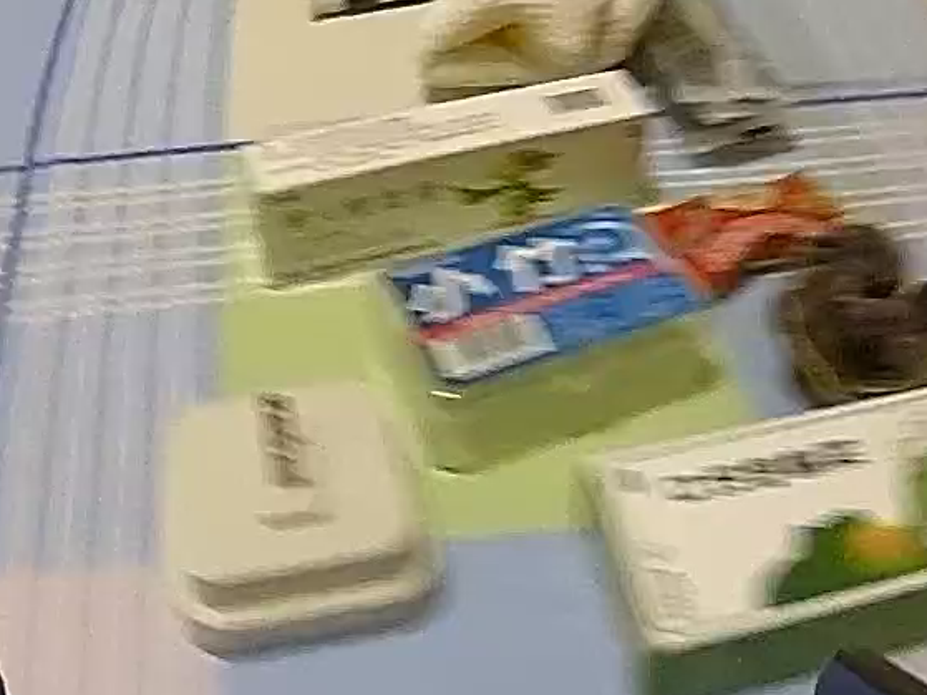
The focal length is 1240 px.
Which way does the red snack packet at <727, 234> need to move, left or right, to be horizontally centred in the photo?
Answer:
left
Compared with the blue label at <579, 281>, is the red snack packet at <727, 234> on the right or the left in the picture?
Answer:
right
